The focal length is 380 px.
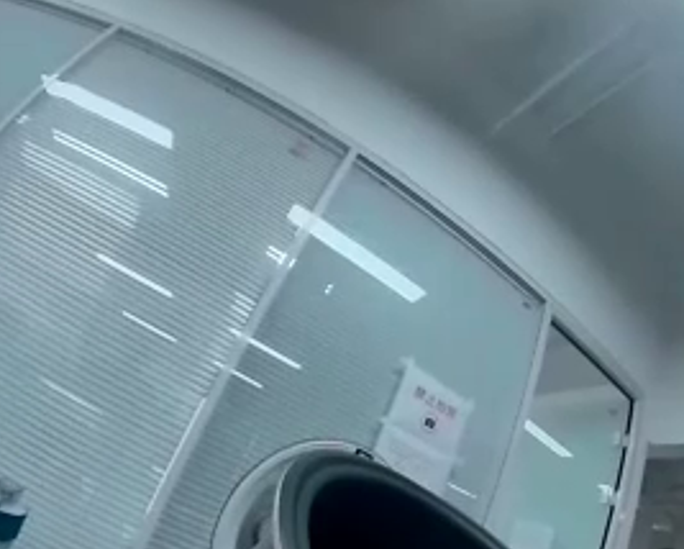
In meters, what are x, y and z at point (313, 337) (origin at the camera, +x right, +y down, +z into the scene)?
(-0.088, 0.193, 1.204)

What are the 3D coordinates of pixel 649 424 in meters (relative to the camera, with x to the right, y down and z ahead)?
(1.784, 0.738, 1.791)

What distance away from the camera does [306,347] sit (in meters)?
1.181

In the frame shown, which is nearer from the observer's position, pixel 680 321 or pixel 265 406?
pixel 265 406

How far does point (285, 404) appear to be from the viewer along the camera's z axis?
3.556 feet

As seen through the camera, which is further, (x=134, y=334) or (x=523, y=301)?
(x=523, y=301)

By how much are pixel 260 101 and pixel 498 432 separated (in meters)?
1.557

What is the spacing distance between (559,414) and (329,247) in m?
1.314

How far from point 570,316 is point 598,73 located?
112.3 cm

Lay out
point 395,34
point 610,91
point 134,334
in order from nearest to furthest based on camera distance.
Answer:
point 134,334, point 610,91, point 395,34

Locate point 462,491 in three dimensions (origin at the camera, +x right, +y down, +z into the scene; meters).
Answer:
(0.444, 0.745, 1.197)

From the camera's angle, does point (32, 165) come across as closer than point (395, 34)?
Yes

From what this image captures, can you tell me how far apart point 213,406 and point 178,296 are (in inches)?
13.37

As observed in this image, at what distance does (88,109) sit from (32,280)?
0.650m

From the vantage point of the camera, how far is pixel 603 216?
2.082 metres

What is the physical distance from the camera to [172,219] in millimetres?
1172

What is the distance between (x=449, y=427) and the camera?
126.8 centimetres

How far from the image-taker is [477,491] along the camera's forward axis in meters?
1.225

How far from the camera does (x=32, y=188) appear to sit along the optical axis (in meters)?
1.032

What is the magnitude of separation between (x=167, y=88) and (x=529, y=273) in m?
1.651

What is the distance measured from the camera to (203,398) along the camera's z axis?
0.995 meters

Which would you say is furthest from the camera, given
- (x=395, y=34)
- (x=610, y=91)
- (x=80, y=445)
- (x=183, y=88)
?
(x=395, y=34)

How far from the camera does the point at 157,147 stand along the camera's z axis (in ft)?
4.109
